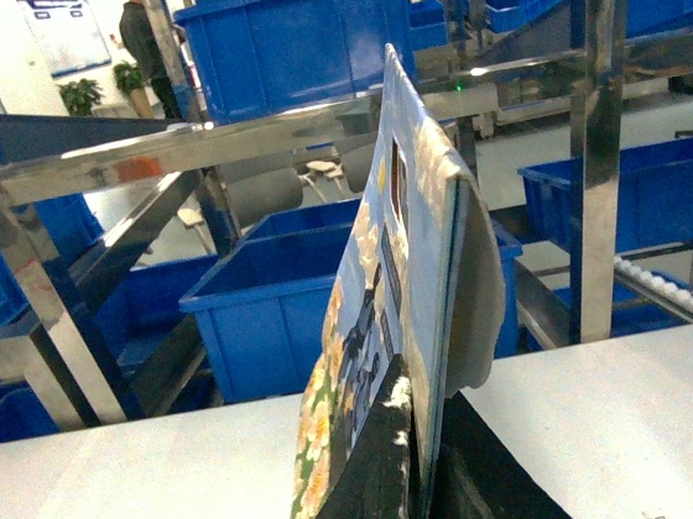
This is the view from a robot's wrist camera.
point (672, 38) distance from viewpoint:
17.8 inches
point (666, 20) range from camera:
20.3 inches
line length point (672, 38) to point (666, 20):
3.4 inches
point (609, 496) z distance from camera:
17.4 inches
distance camera to point (89, 357):
25.2 inches
proximity winner point (439, 512) vs point (691, 326):
Point (439, 512)
distance from camera to point (584, 345):
24.1 inches
